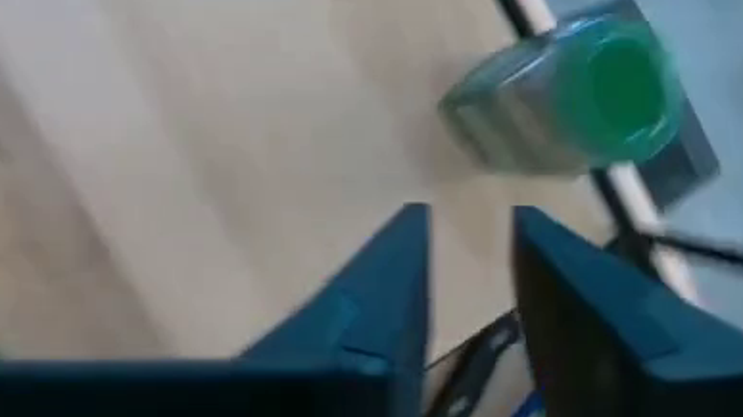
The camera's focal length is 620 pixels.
Counting only the direction the gripper points, the green-capped jar at (576, 106) is ahead of the jaw tips by 7.1 centimetres.
The arm's lateral step to align the jaws with the green-capped jar at (576, 106) is 3.5 centimetres right.
